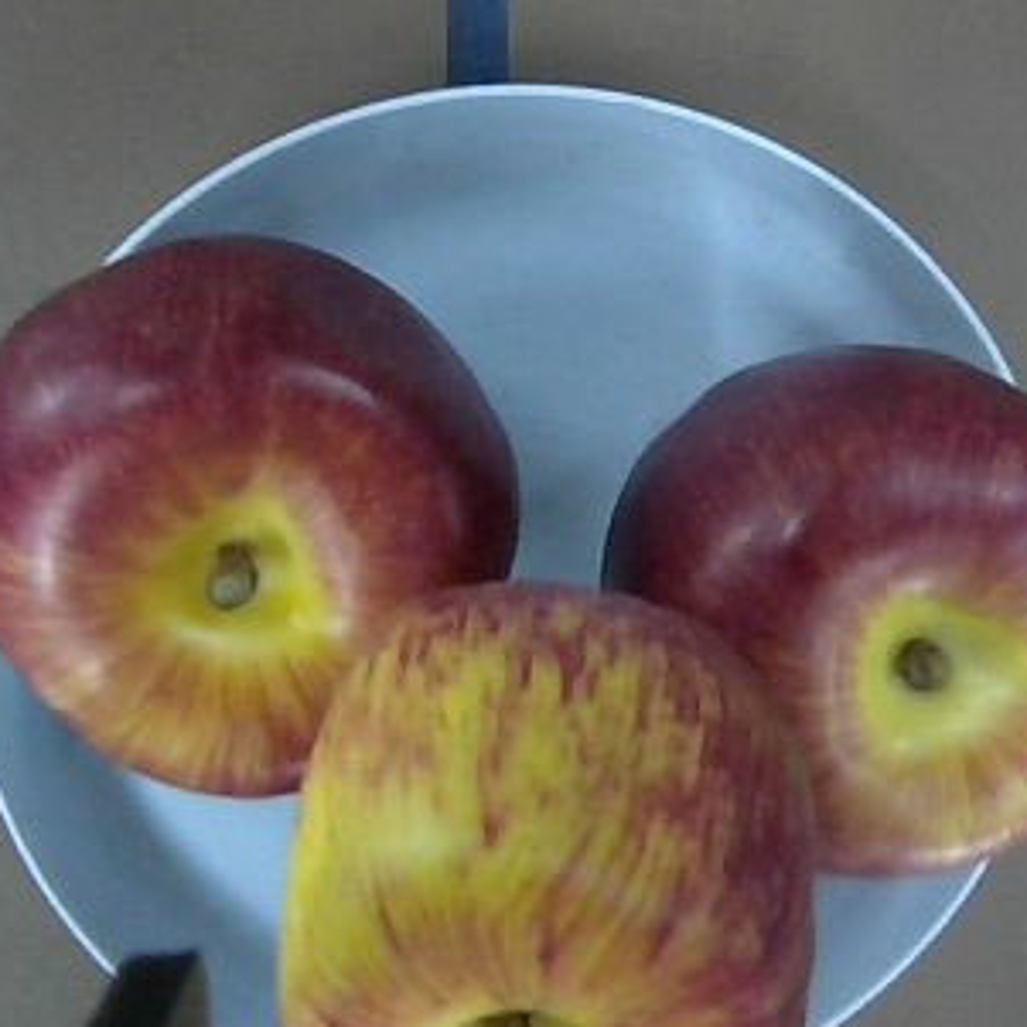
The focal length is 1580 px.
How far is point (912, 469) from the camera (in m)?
0.207
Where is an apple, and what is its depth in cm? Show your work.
Position in the image: (223, 452)
Edges: (29, 679), (408, 301)
Size in the image = √((408 - 29)² + (679 - 301)²) = 535 px
True size ≈ 7.0 cm
Distance from the camera = focal length · true size / size in the image = 1580 · 7.0 / 535 = 20.7 cm
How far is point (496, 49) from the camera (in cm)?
25.7
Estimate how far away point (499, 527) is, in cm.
21.4
